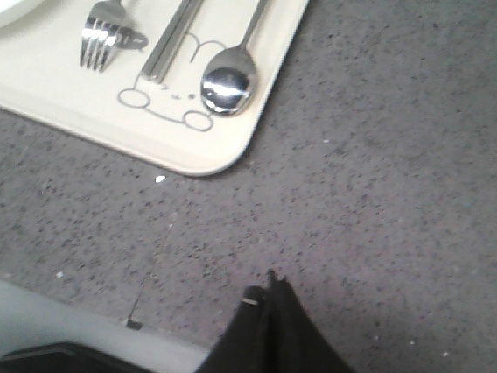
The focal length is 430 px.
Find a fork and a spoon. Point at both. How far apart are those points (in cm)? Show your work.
Fork: at (106, 17), depth ≈ 30.4 cm
Spoon: at (228, 82), depth ≈ 29.9 cm
Difference in the image plane ≈ 9.8 cm
Depth difference = 30.4 - 29.9 = 0.5 cm
Total distance = sqrt(difference in the image plane^2 + depth difference^2) = sqrt(9.8^2 + 0.5^2) = 9.8 cm
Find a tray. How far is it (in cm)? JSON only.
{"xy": [161, 124], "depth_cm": 29.1}
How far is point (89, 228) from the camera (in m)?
0.27
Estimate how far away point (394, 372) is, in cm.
24.7
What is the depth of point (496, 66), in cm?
32.5
